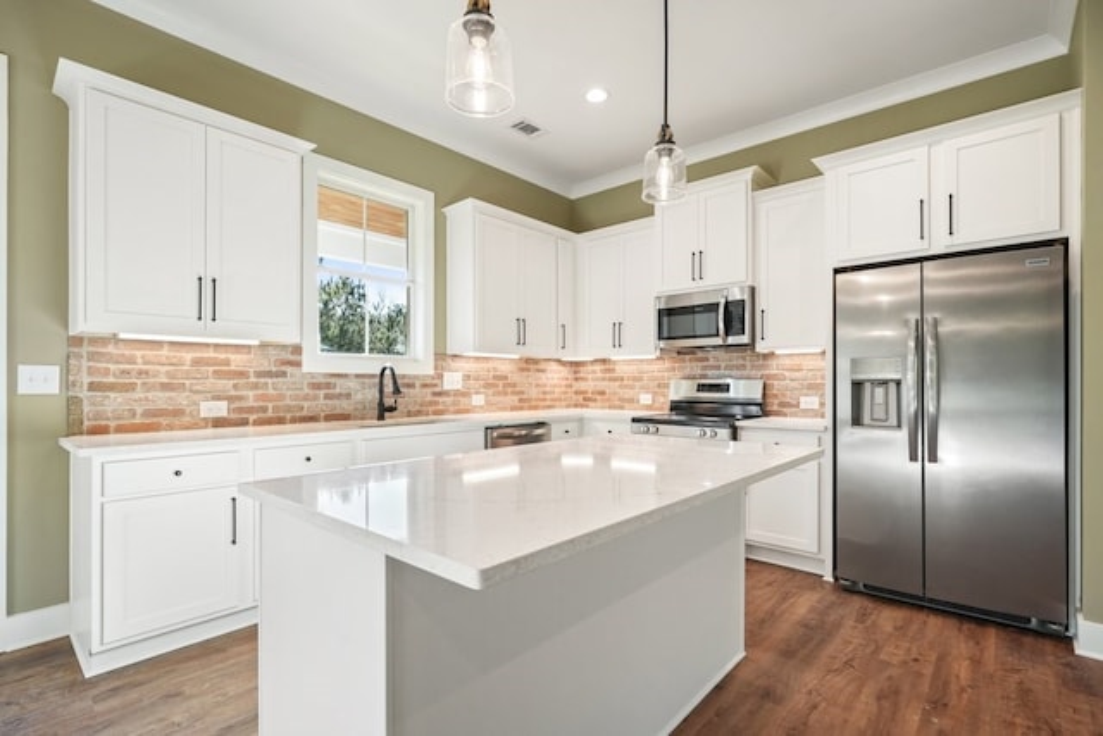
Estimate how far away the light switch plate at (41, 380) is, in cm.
245.3
